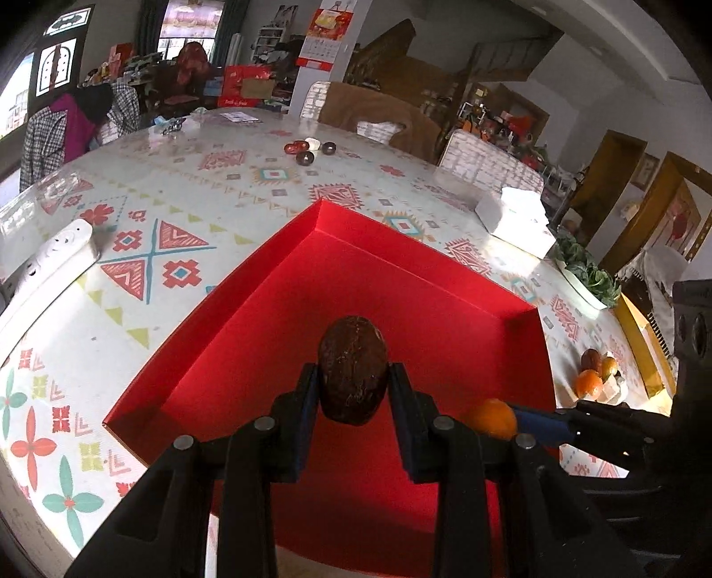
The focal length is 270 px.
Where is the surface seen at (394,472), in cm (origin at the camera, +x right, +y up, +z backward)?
(2.2, -9.2, -12.5)

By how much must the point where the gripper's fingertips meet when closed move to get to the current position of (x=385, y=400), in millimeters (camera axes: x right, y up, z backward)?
(18, -25, -24)

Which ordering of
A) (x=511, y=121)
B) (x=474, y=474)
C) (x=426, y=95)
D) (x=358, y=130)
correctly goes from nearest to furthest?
(x=474, y=474) < (x=358, y=130) < (x=511, y=121) < (x=426, y=95)

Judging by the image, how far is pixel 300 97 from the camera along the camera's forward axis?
1.985 metres

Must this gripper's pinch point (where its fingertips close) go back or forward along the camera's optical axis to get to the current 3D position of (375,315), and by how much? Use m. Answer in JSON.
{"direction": "forward", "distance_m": 0.070}

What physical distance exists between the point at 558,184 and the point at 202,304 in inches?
169.05

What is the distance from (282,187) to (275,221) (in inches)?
3.18

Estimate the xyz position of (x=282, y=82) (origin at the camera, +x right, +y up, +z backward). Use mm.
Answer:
(-686, 2083, -1941)

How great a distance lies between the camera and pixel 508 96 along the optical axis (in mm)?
2908

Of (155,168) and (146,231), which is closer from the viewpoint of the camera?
(146,231)

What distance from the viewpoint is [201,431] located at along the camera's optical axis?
0.110 metres

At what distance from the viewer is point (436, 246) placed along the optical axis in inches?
12.30

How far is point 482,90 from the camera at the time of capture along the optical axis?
197.3 centimetres

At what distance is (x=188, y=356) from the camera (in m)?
0.125

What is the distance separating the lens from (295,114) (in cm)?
210.4

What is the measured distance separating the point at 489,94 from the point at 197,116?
301.5 cm

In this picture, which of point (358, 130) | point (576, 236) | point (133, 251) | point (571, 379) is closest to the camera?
point (133, 251)

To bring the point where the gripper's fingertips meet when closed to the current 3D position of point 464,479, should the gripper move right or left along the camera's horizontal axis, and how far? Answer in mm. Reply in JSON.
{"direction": "right", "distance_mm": 28}

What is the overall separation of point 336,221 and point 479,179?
80.2 centimetres

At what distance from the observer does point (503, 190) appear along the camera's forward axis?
39.0cm

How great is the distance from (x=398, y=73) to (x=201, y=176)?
396.3cm

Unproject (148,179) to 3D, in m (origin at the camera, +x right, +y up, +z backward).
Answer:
(-0.259, 0.151, -0.247)

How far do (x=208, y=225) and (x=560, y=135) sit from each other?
513.3cm

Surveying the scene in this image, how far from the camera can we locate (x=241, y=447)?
65mm

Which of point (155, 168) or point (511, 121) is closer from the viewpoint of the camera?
point (155, 168)

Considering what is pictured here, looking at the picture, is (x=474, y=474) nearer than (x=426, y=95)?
Yes

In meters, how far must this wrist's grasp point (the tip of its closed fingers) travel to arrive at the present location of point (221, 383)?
0.073
